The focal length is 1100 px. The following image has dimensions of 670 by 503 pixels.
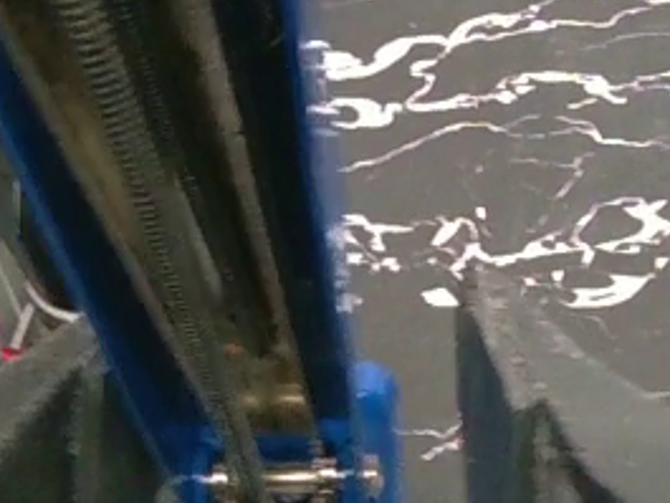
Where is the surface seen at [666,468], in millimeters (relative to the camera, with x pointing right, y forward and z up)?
(23, 78, -15)

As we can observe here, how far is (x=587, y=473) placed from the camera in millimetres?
78

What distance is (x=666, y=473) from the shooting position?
77 millimetres

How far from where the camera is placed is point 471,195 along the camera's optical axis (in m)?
0.436

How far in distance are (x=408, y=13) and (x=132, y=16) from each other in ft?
1.578

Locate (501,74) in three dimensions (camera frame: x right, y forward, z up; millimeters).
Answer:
(75, 485, 79)

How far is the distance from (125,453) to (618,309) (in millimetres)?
282

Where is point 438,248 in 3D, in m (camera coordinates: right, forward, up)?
(0.040, 0.419, 0.001)

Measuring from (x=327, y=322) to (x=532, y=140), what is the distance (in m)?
0.362

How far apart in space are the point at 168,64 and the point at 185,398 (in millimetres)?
45

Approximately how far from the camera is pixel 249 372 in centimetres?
10.4

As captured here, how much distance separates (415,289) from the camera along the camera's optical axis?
408 mm

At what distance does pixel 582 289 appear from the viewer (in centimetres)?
38.8

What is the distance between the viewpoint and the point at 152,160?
80mm

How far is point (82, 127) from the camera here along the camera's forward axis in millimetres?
77

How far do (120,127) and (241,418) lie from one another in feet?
0.142

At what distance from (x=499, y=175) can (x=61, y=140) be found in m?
0.372

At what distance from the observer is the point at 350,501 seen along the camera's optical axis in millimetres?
133
